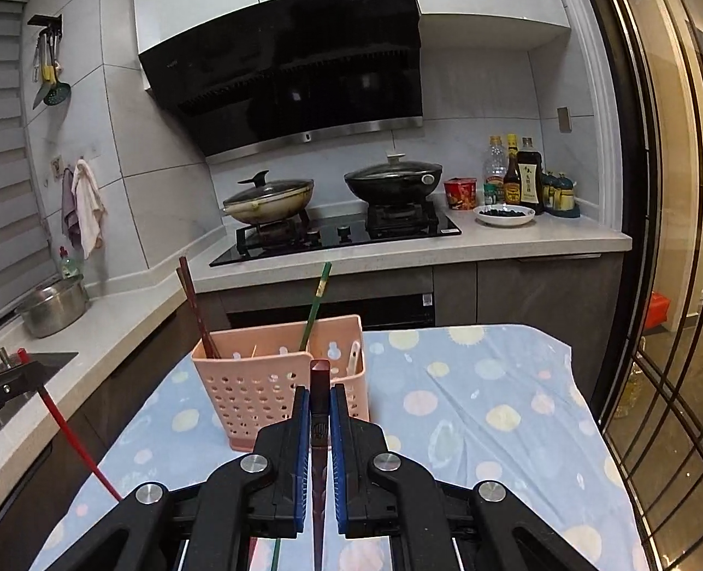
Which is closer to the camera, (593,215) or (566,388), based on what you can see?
(566,388)

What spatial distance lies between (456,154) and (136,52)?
4.175ft

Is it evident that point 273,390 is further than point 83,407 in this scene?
No

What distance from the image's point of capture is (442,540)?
1.83 inches

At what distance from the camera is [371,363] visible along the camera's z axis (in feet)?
1.704

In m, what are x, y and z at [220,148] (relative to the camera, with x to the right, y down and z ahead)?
(-0.519, -0.571, 1.232)

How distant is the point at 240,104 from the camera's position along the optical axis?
108.0cm

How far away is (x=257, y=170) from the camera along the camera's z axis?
4.380 ft

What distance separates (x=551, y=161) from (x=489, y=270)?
74.8 centimetres

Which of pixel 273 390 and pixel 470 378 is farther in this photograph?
pixel 470 378

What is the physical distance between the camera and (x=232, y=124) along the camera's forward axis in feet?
3.768

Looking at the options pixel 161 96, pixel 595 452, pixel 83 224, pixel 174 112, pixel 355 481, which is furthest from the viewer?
pixel 174 112

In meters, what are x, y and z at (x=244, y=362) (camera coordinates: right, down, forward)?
(-0.105, 0.076, 0.319)

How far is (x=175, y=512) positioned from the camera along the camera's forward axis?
0.054m

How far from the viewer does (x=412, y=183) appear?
94.7cm

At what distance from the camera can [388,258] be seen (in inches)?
32.87

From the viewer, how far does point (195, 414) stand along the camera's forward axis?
44.4 centimetres

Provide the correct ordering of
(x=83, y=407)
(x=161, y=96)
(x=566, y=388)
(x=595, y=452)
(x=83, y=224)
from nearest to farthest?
1. (x=595, y=452)
2. (x=566, y=388)
3. (x=83, y=407)
4. (x=83, y=224)
5. (x=161, y=96)

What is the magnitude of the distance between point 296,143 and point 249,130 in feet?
0.644

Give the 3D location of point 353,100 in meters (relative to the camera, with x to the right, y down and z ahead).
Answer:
(0.019, -0.674, 1.103)

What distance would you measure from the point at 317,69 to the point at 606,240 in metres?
1.018

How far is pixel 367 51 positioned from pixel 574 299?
37.33 inches

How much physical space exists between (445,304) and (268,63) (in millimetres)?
893
